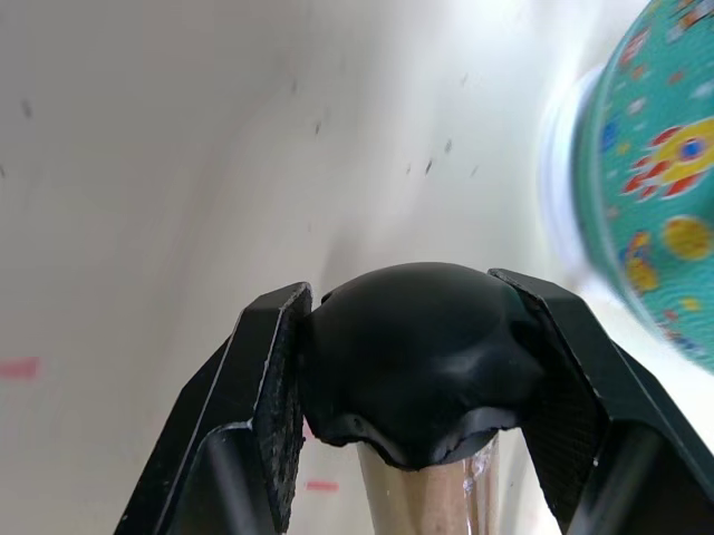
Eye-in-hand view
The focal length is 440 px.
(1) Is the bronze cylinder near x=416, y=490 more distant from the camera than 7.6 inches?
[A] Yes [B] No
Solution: [B] No
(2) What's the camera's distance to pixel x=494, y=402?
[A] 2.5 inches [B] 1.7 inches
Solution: [A] 2.5 inches
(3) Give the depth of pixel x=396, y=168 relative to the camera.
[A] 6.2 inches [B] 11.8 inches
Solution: [A] 6.2 inches
